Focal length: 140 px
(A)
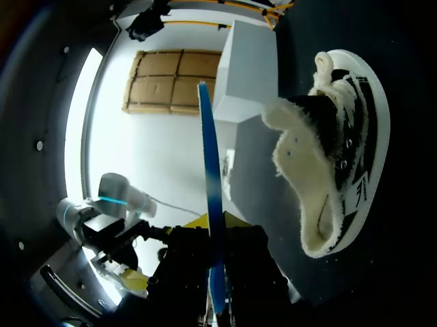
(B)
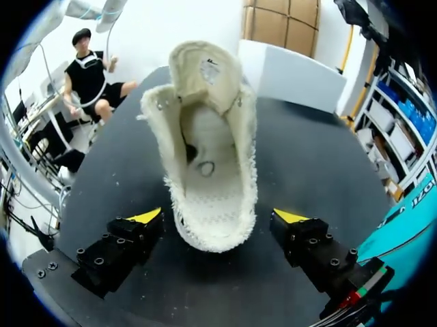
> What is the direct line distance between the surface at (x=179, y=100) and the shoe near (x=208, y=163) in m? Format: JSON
{"result_m": 0.09}
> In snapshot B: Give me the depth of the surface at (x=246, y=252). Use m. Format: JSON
{"result_m": 0.12}
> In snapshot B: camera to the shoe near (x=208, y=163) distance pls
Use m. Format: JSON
{"result_m": 0.18}
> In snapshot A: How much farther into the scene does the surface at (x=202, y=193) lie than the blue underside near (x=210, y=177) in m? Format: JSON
{"result_m": 1.50}
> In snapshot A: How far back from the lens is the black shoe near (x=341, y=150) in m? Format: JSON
{"result_m": 0.07}
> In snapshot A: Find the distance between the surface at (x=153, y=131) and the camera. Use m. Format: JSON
{"result_m": 1.42}
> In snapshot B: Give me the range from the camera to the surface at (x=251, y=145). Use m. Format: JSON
{"result_m": 0.11}
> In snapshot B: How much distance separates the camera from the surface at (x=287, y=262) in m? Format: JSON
{"result_m": 0.11}
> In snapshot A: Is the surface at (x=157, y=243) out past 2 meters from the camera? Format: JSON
{"result": false}
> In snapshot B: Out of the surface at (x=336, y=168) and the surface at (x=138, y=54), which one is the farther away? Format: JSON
{"result": "surface at (x=138, y=54)"}
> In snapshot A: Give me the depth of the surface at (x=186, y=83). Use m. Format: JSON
{"result_m": 1.31}
